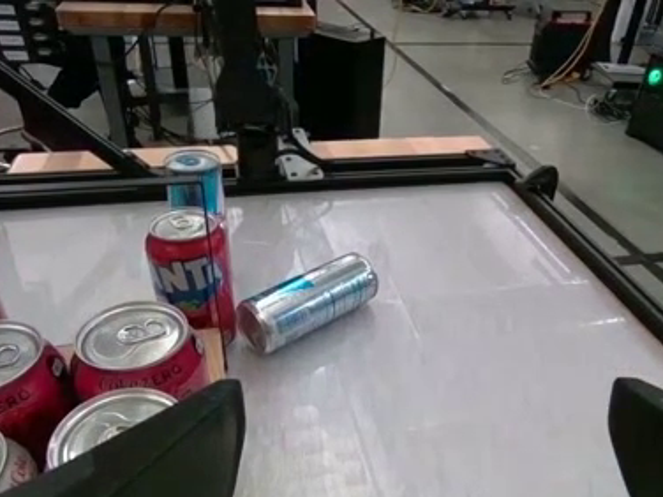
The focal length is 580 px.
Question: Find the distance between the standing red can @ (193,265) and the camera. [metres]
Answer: 0.455 m

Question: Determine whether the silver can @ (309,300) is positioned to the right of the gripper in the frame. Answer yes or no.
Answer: no

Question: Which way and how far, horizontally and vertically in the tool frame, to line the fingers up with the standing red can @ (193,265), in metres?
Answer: left 0.153 m and down 0.066 m

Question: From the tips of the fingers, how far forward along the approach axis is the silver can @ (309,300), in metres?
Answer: 0.393 m

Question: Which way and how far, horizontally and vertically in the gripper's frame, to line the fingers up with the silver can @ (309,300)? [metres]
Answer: left 0.068 m and down 0.112 m

